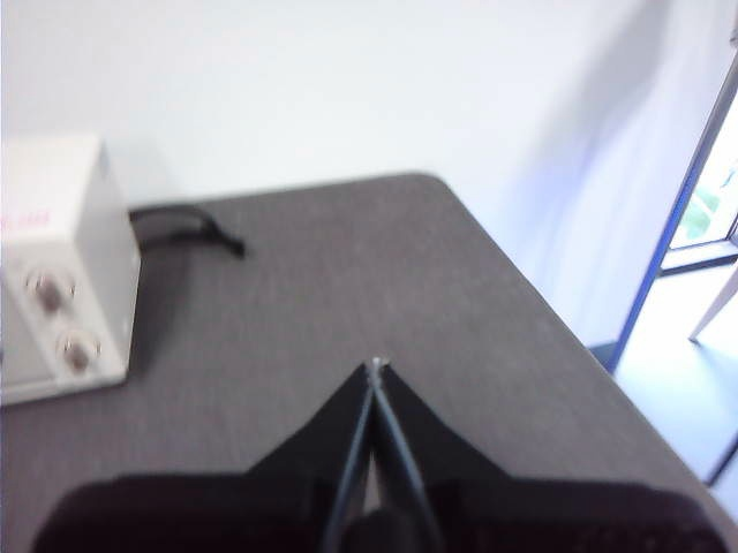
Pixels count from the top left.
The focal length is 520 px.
Operator: Which one is closer up, point (208,194) or point (28,532)?
[A] point (28,532) [B] point (208,194)
Robot: A
Operator: If I'm looking through this camera, how far away is point (24,346)?
[A] 48.3 centimeters [B] 12.1 centimeters [C] 6.0 centimeters [D] 24.2 centimeters
Robot: A
Operator: distance camera point (22,204)
[A] 45.5 centimeters [B] 21.7 centimeters
Robot: A
Operator: So how far is point (22,204) from point (217,184)?
[A] 77.2 centimeters [B] 41.8 centimeters [C] 262.6 centimeters [D] 142.4 centimeters
Robot: B
Operator: Say the depth of point (217,184).
[A] 42.2 centimeters [B] 86.2 centimeters
Robot: B
